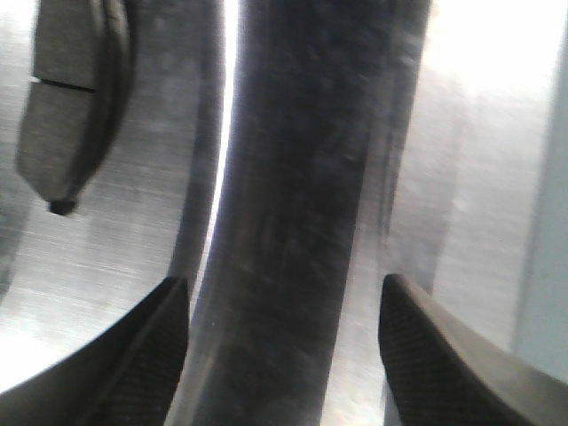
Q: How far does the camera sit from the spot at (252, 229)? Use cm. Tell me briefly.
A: That's 20.4 centimeters.
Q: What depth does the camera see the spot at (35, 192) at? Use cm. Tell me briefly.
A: Its depth is about 22.2 centimeters.
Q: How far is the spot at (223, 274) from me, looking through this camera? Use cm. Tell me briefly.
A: Around 20.8 centimeters.
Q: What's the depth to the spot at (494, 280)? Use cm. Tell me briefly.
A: Somewhere near 18.8 centimeters.
